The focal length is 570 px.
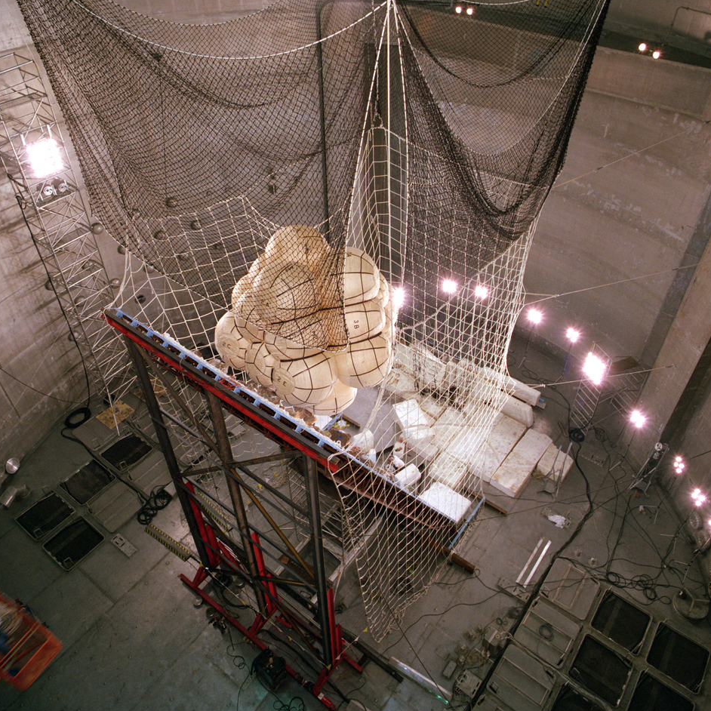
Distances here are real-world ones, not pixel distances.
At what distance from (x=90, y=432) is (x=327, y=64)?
5092 mm

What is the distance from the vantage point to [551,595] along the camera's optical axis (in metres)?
5.39

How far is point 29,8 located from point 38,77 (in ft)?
5.00

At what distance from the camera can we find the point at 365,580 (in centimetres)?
545

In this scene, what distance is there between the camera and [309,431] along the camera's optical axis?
291 centimetres

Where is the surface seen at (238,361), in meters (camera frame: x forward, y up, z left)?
(4.01, -0.04, 0.82)

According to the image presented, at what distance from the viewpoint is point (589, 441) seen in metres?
6.78

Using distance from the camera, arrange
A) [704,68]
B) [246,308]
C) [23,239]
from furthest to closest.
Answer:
[23,239]
[704,68]
[246,308]

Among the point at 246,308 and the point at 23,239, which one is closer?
the point at 246,308

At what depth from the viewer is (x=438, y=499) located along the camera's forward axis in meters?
5.71

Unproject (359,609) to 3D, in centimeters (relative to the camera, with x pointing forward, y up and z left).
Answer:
(526, -235, -4)

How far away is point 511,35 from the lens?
5.38m

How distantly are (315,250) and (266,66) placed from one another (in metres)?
3.29

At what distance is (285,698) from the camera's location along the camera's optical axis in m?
4.71

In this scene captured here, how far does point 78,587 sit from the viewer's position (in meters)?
5.48

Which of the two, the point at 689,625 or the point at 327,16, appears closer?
the point at 689,625

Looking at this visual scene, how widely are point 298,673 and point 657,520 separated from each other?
3968 mm

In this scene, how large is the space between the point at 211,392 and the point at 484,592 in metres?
3.66

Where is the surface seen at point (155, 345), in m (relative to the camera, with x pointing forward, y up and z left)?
(3.29, 0.06, 1.15)

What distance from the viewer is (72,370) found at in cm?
697

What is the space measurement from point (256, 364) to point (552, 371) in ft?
16.4

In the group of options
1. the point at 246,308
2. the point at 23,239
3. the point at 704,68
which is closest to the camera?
the point at 246,308
